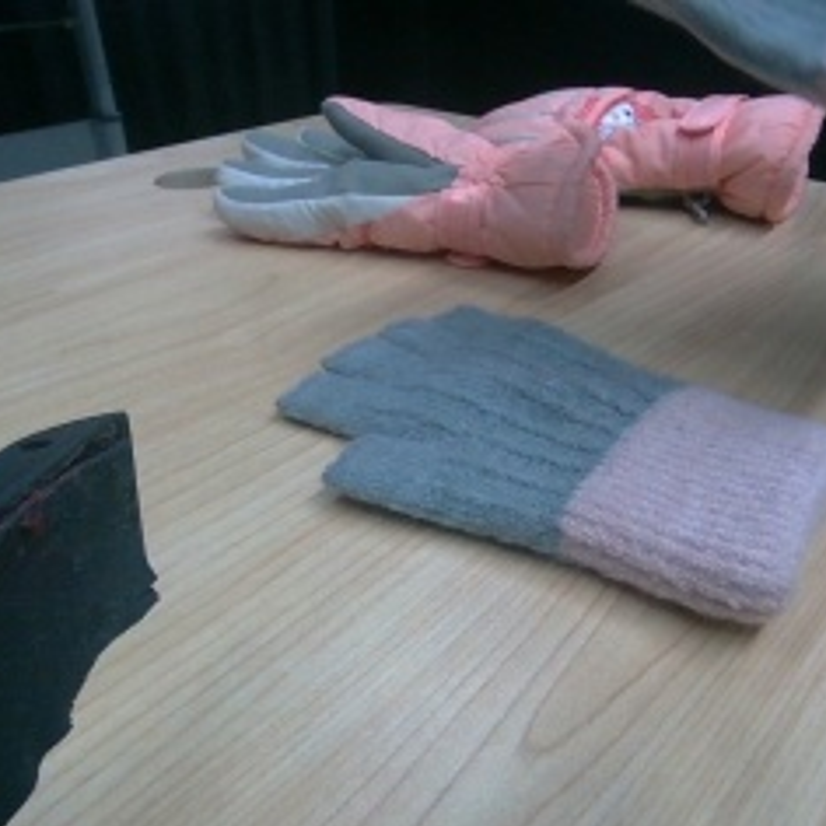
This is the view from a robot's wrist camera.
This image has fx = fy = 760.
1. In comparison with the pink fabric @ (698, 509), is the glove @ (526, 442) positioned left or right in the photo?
left
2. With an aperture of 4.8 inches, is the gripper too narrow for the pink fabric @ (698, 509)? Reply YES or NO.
NO
